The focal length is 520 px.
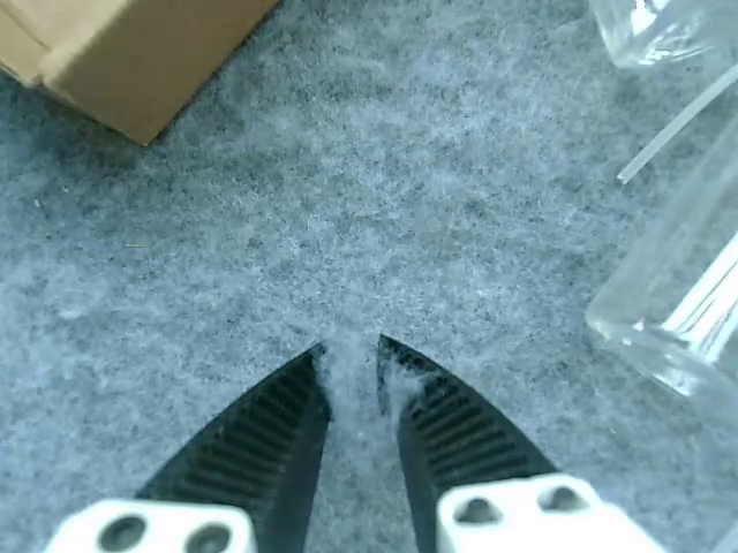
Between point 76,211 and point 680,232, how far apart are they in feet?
0.538

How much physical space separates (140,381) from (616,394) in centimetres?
12.4

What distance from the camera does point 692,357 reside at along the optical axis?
0.132 metres

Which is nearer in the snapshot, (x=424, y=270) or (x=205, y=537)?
(x=205, y=537)

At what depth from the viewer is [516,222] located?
0.139 metres

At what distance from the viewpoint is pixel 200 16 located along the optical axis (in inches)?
5.03

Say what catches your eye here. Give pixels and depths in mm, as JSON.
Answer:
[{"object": "box", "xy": [128, 47], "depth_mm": 118}]

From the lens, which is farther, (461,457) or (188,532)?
(461,457)

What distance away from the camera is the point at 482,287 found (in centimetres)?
13.8

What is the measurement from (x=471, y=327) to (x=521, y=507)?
6.4 cm

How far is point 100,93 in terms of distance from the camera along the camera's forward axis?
121 mm

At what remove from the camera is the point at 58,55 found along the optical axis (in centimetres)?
10.9

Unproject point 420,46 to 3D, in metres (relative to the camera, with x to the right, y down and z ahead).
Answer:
(0.015, -0.063, 0.146)

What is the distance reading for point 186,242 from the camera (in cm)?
14.4

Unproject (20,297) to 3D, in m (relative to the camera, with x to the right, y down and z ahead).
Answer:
(-0.097, 0.007, 0.145)

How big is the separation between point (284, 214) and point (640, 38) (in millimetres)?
109

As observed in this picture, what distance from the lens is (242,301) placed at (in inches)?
5.56

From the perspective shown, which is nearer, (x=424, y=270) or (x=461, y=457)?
(x=461, y=457)
